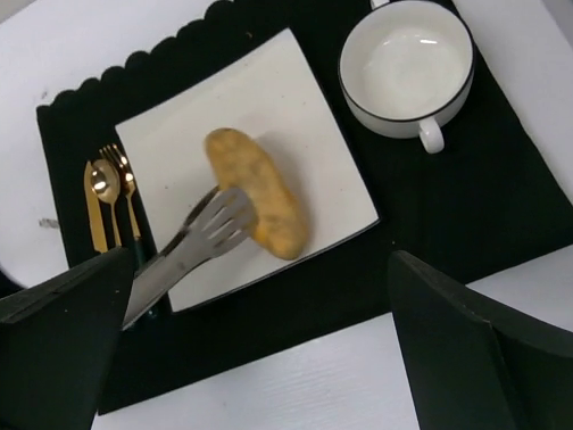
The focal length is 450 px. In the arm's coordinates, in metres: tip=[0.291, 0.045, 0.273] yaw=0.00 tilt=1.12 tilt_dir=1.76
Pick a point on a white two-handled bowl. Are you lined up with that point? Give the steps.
White two-handled bowl: pixel (407, 68)
Where the gripper would land if lowered vertically: (374, 285)
Gap right in the picture: about 0.037 m
Gap up in the picture: about 0.190 m
Picture right, in the arm's axes = (cos(yaw), sin(yaw)) = (cos(0.00), sin(0.00)) = (1.000, 0.000)
Picture up, in the arm's axes = (-sin(yaw), cos(yaw)) = (0.000, 1.000)
Move = gap right * picture right + gap up * picture up = 0.037 * (1.000, 0.000) + 0.190 * (0.000, 1.000) = (0.037, 0.190) m
New position = tip + move = (0.291, 0.045) + (0.037, 0.190) = (0.328, 0.235) m
Length of the move = sqrt(0.037^2 + 0.190^2) = 0.194 m
Lined up (within 0.02 m)? 0.194 >= 0.02, so no
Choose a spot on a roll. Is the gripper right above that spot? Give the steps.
Roll: pixel (256, 193)
Where the gripper would land if lowered vertically: (374, 285)
Gap right in the picture: about -0.092 m
Gap up in the picture: about 0.077 m
Picture right, in the arm's axes = (cos(yaw), sin(yaw)) = (cos(0.00), sin(0.00)) = (1.000, 0.000)
Picture up, in the arm's axes = (-sin(yaw), cos(yaw)) = (0.000, 1.000)
Move = gap right * picture right + gap up * picture up = -0.092 * (1.000, 0.000) + 0.077 * (0.000, 1.000) = (-0.092, 0.077) m
New position = tip + move = (0.291, 0.045) + (-0.092, 0.077) = (0.199, 0.122) m
Length of the move = sqrt((-0.092)^2 + 0.077^2) = 0.120 m
Lined up (within 0.02 m)? 0.120 >= 0.02, so no
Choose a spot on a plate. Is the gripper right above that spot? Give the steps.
Plate: pixel (288, 93)
Where the gripper would land if lowered vertically: (374, 285)
Gap right in the picture: about -0.072 m
Gap up in the picture: about 0.180 m
Picture right, in the arm's axes = (cos(yaw), sin(yaw)) = (cos(0.00), sin(0.00)) = (1.000, 0.000)
Picture up, in the arm's axes = (-sin(yaw), cos(yaw)) = (0.000, 1.000)
Move = gap right * picture right + gap up * picture up = -0.072 * (1.000, 0.000) + 0.180 * (0.000, 1.000) = (-0.072, 0.180) m
New position = tip + move = (0.291, 0.045) + (-0.072, 0.180) = (0.219, 0.225) m
Length of the move = sqrt((-0.072)^2 + 0.180^2) = 0.194 m
Lined up (within 0.02 m)? 0.194 >= 0.02, so no
